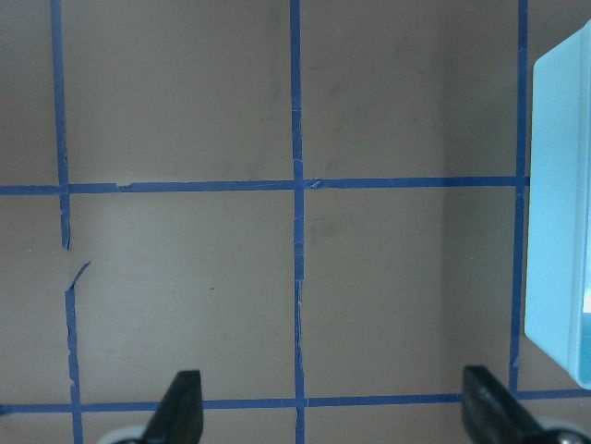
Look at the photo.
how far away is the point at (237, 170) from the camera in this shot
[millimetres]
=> The camera is 453 millimetres from the point at (237, 170).
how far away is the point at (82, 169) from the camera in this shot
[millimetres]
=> The camera is 450 millimetres from the point at (82, 169).
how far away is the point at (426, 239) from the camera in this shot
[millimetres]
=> The camera is 464 millimetres from the point at (426, 239).
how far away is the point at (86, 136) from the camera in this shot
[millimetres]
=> The camera is 447 millimetres from the point at (86, 136).
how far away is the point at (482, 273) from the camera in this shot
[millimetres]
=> The camera is 469 millimetres from the point at (482, 273).
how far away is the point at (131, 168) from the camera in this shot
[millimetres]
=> The camera is 450 millimetres from the point at (131, 168).
